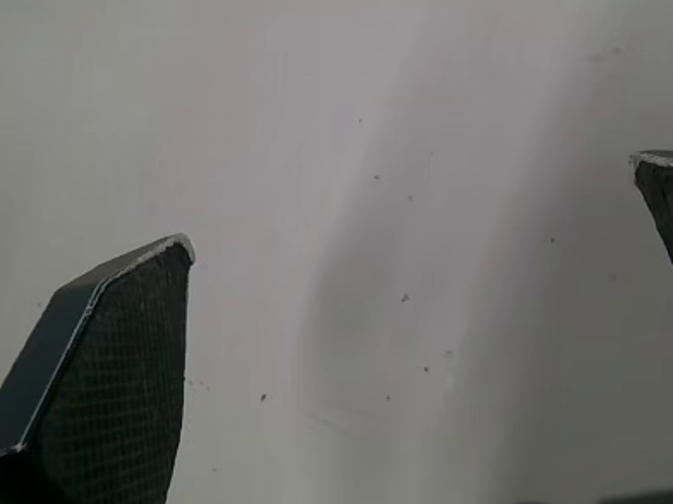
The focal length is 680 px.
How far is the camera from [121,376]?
0.077 metres

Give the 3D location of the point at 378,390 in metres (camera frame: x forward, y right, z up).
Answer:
(0.147, 0.009, -0.029)

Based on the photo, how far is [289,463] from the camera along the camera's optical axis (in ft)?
0.497

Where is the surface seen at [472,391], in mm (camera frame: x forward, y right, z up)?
(139, 28, -28)

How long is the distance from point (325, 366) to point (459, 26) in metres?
0.092

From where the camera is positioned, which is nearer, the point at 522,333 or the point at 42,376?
the point at 42,376

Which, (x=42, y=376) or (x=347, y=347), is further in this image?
(x=347, y=347)

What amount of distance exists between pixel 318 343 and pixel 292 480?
1.16 inches

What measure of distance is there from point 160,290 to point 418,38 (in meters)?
0.112

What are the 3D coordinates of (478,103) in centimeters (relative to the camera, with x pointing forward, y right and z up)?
(16.2, 3.4, 3.6)

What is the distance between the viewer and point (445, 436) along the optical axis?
138 mm

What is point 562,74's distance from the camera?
0.508 ft

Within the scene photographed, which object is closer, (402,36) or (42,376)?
(42,376)

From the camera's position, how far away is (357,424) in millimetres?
146

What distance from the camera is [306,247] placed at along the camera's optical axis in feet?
0.549

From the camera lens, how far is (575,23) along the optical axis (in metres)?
0.158

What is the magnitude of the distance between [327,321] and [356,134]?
4.9 cm

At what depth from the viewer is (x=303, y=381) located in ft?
0.512

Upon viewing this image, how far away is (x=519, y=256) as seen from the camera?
145 mm
